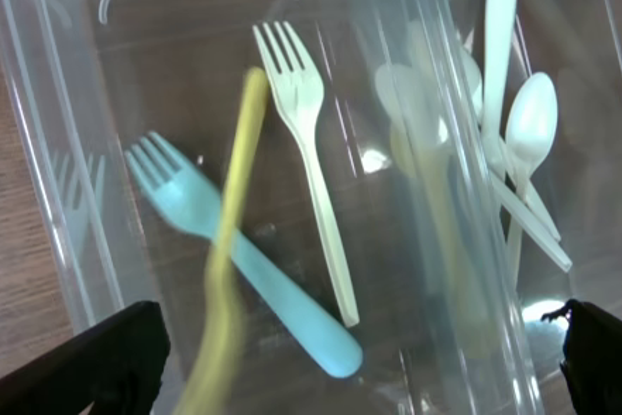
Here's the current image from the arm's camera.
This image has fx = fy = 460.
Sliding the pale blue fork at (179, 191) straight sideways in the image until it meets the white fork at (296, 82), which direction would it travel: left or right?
right
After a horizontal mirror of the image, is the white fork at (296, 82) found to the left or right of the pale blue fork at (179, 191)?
left
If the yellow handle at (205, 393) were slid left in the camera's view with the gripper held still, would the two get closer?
no
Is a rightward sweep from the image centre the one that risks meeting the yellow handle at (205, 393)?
no
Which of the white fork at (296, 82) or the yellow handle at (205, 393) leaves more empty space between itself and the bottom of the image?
the white fork
